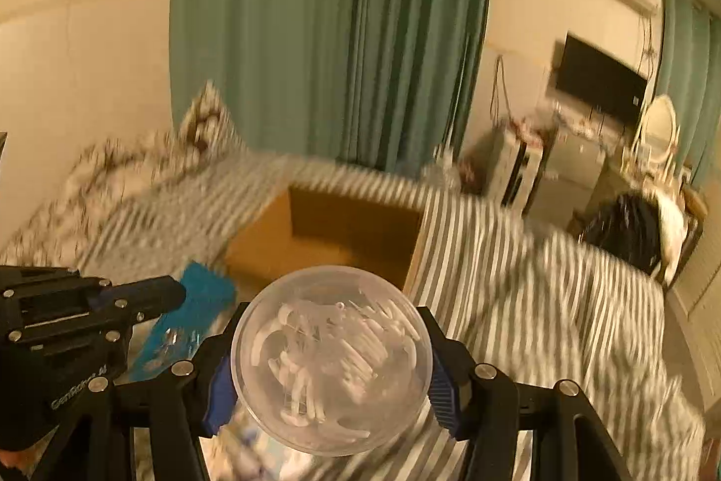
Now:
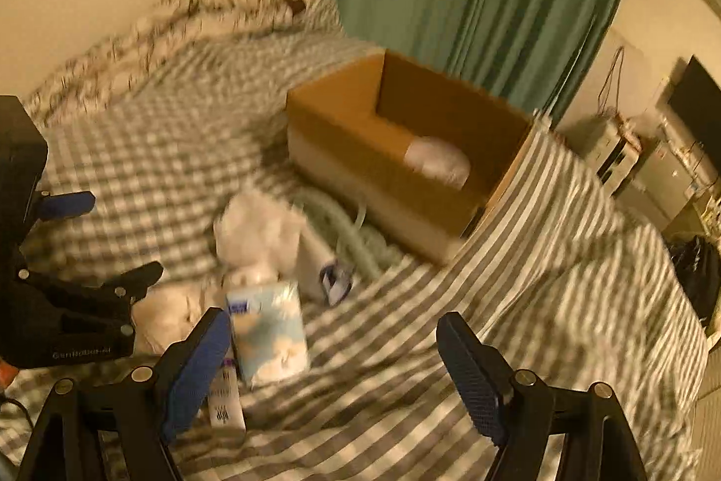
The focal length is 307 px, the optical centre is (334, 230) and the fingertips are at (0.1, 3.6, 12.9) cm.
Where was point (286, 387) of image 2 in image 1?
[304, 475]
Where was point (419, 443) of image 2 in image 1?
[407, 478]
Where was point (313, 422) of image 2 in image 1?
out of view
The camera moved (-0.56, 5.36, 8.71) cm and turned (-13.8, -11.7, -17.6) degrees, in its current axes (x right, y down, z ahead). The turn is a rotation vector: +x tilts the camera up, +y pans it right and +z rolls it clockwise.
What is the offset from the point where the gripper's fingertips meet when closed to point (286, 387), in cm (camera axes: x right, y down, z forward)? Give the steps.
Same point in image 1: (304, 475)
Lens distortion: too large to triangulate
Depth ≈ 21.2 cm
Right of the camera ≈ -3.7 cm
Down from the camera ≈ 12.1 cm
From the fingertips = (right, down, depth) - fingertips = (-3.7, 12.1, 21.2) - (0.1, 3.6, 12.9) = (-3.8, 8.5, 8.3) cm
Between the fingers? no
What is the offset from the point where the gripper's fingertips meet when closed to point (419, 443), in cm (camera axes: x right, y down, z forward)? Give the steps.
Same point in image 1: (407, 478)
Lens distortion: too large to triangulate
Depth ≈ 15.0 cm
Right of the camera ≈ 5.2 cm
Down from the camera ≈ 13.2 cm
From the fingertips = (right, down, depth) - fingertips = (5.2, 13.2, 15.0) - (0.1, 3.6, 12.9) = (5.1, 9.6, 2.1) cm
Between the fingers? no
